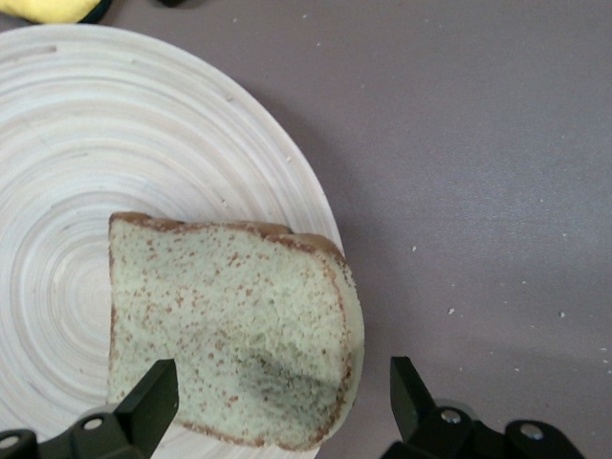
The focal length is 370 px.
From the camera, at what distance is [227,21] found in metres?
0.227

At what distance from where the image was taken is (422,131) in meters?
0.212

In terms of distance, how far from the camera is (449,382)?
21.4 centimetres

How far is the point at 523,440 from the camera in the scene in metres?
0.092

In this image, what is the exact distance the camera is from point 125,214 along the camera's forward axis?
0.210 meters

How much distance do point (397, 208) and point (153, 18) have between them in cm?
19.5

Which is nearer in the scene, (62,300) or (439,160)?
(439,160)

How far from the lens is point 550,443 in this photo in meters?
0.091

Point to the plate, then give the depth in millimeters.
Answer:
(114, 133), 214 millimeters

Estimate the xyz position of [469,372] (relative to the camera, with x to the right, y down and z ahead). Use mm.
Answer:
(93, 82, 212)

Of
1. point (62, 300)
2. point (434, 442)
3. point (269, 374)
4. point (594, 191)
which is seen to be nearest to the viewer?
point (434, 442)

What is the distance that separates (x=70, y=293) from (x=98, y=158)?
0.089 meters

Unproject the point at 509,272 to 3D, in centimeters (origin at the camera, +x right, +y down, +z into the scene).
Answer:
(11.3, 2.3, 20.8)

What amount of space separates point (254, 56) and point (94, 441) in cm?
20.8

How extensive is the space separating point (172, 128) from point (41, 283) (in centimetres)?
13.7

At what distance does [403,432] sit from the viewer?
0.422 ft

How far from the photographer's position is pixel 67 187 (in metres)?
0.228

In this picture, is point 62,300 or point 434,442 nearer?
point 434,442

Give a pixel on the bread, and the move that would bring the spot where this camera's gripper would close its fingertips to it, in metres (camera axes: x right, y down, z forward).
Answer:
[229,315], offset (-0.028, -0.018, 0.020)
